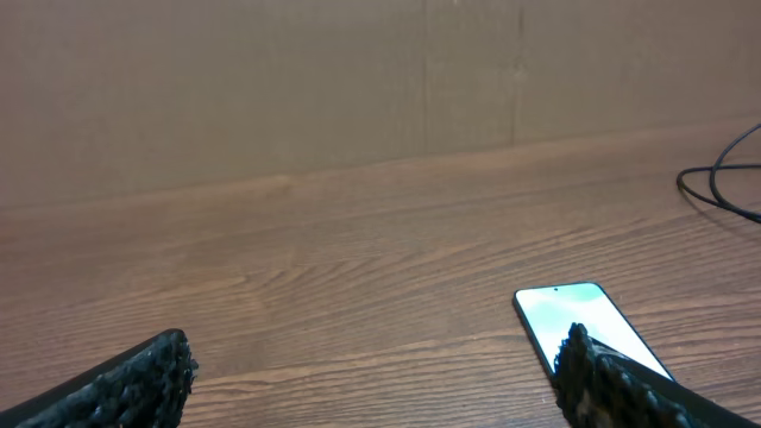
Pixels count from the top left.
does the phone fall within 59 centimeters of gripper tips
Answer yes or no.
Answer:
Yes
